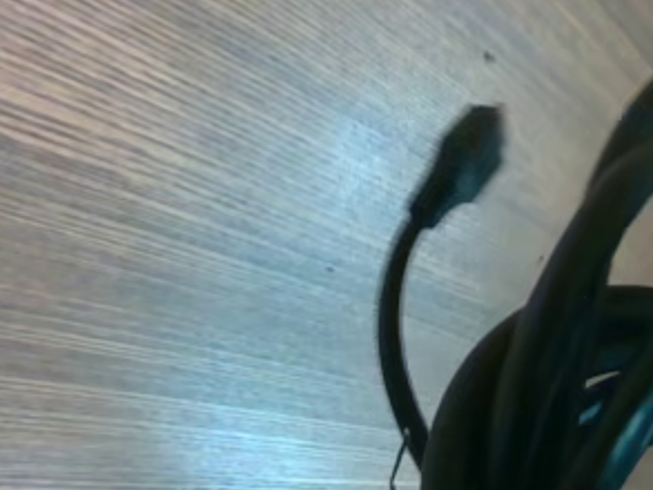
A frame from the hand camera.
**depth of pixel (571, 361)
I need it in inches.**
3.4 in

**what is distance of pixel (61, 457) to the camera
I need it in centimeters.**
29.3 cm

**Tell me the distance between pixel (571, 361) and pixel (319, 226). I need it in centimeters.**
22.0 cm

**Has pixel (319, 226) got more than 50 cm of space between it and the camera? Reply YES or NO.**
NO

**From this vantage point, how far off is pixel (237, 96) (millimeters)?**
263 mm

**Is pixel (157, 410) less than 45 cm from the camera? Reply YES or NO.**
YES

